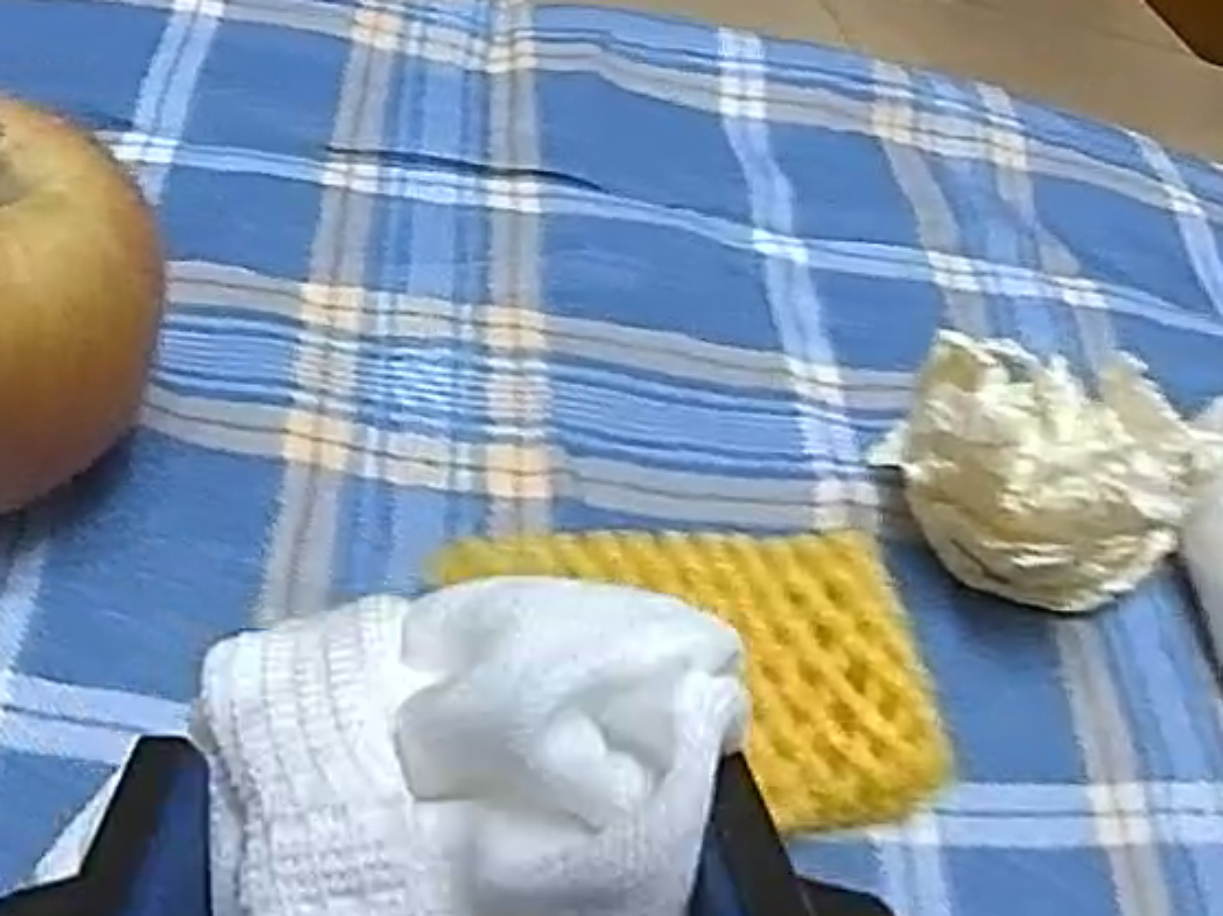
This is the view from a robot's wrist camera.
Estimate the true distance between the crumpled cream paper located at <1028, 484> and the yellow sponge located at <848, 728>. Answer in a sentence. My estimate is 0.057 meters.
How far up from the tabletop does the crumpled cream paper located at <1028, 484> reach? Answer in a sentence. It stands 0.044 meters high.
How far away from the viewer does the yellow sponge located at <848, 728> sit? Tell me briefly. Approximately 0.205 meters.
